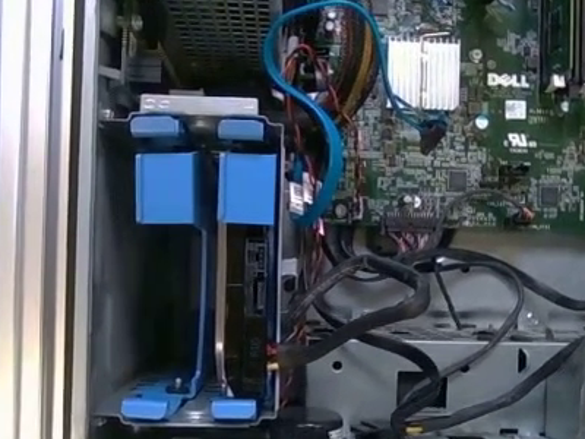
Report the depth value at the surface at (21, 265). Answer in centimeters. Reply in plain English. The estimated depth of the surface at (21, 265) from the camera is 36.8 centimeters.
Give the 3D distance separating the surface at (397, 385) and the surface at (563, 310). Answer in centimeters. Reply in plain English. The direct distance between the surface at (397, 385) and the surface at (563, 310) works out to 14.8 centimeters.
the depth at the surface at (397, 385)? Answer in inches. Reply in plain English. The surface at (397, 385) lies at roughly 10.6 inches from the camera.
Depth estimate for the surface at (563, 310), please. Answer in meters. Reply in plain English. The estimated depth of the surface at (563, 310) from the camera is 0.353 meters.
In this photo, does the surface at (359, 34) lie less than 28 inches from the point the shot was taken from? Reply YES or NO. YES
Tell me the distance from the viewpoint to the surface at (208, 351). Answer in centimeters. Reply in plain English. The surface at (208, 351) is at a depth of 25.3 centimeters.
